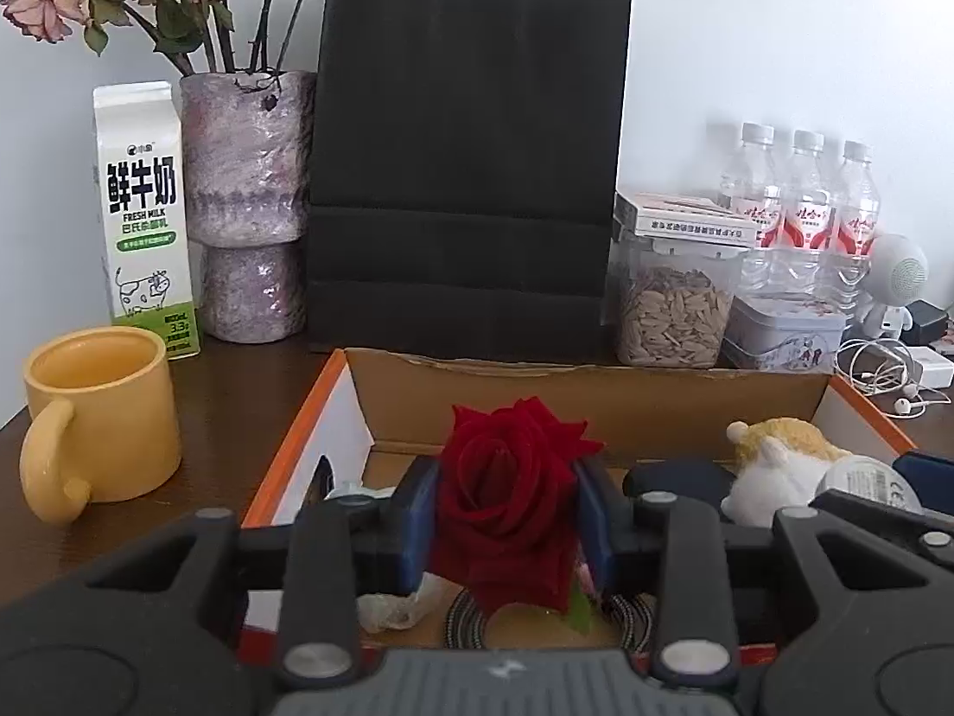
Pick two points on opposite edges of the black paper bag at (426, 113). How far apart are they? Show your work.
Physical size ~ 24.8 cm
Opposite edges: (316, 104), (619, 131)
Size in pixels = sqrt((619 - 316)**2 + (131 - 104)**2) = 304 px
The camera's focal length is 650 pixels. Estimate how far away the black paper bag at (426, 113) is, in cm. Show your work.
Distance = focal length * physical size / size in pixels = 650 * 24.8 / 304 = 53.0 cm
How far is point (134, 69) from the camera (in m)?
0.56
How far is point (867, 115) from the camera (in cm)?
62.5
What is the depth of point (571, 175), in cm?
51.6
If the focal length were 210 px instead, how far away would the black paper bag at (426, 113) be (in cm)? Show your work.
Distance = focal length * physical size / size in pixels = 210 * 24.8 / 304 = 17.1 cm
